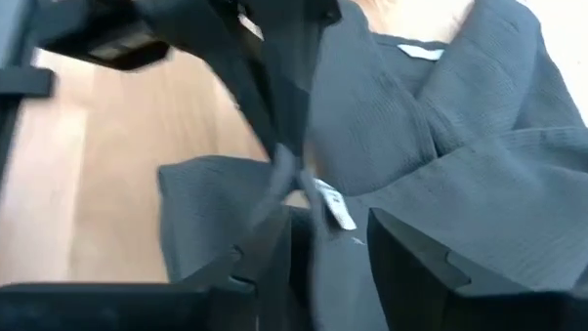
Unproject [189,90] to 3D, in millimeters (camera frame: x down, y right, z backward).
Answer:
(-62, -86, -260)

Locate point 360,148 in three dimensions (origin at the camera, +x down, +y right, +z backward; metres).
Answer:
(-0.012, 0.049, -0.231)

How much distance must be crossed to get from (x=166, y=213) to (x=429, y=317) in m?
0.180

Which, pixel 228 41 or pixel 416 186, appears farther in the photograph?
pixel 416 186

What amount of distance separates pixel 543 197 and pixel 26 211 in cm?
32.5

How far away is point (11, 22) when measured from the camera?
0.864 feet

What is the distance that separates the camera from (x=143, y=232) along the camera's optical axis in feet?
0.669

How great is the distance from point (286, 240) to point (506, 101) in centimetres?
25.5

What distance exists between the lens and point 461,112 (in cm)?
24.7

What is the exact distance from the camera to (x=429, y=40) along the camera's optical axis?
13.01 inches

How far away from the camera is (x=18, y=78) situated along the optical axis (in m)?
0.233

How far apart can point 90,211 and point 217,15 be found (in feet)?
0.535

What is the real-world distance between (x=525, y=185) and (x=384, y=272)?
0.561 feet

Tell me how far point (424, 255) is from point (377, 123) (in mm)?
180

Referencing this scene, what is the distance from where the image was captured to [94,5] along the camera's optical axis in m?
0.134

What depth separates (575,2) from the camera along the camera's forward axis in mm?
411

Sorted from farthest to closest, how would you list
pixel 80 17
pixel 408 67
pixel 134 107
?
pixel 408 67
pixel 134 107
pixel 80 17

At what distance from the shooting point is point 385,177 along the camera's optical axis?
221 mm

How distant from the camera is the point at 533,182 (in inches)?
7.98

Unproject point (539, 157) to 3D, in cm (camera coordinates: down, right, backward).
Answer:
(-0.6, 18.2, -22.8)

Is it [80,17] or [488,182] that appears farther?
[488,182]

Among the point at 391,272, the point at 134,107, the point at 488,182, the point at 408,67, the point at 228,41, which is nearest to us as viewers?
the point at 391,272

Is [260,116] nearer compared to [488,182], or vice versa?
[260,116]
